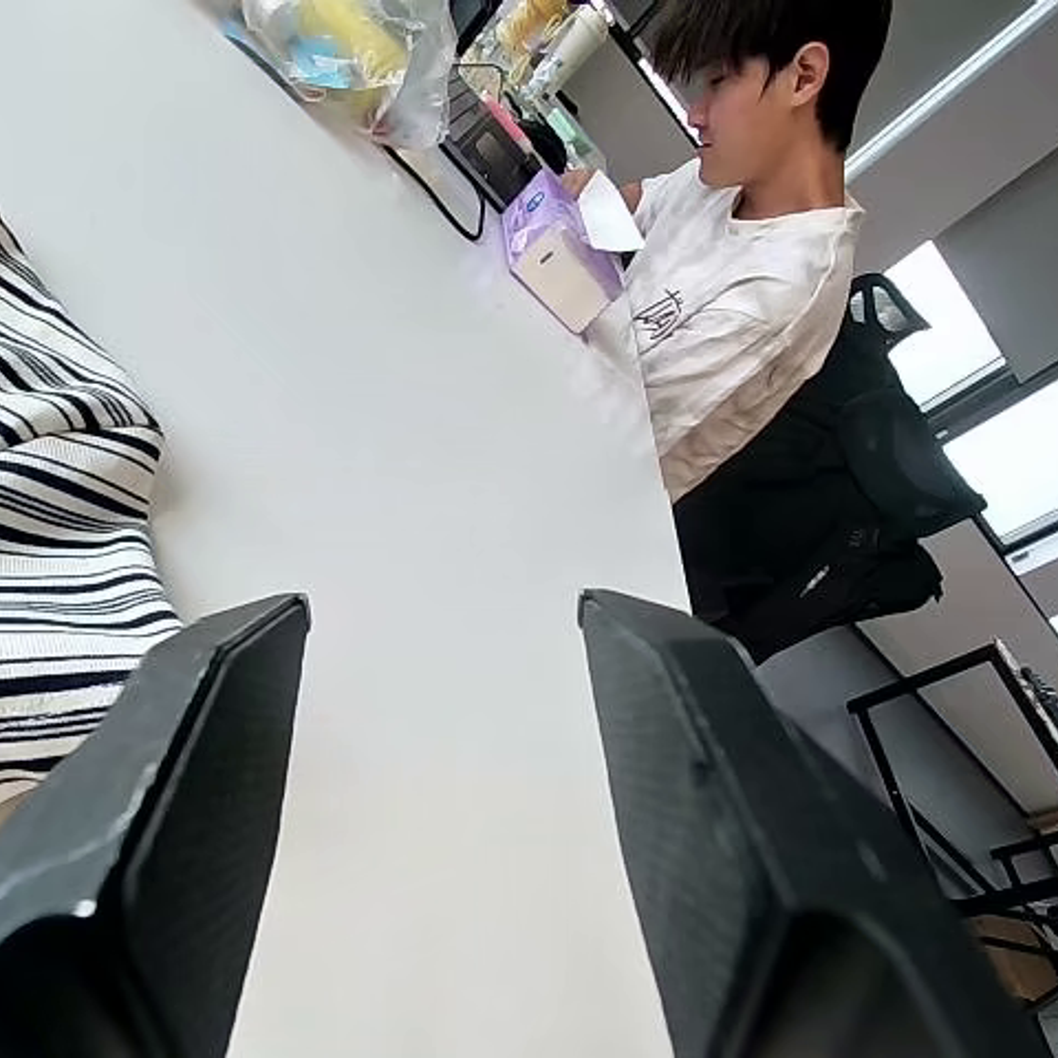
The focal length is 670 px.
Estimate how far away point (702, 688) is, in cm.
6.7
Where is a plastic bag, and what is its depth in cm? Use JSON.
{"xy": [333, 45], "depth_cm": 48.1}
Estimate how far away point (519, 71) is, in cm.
103.3
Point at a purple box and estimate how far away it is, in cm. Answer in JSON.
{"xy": [554, 221], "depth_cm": 61.2}
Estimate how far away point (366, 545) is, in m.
0.271
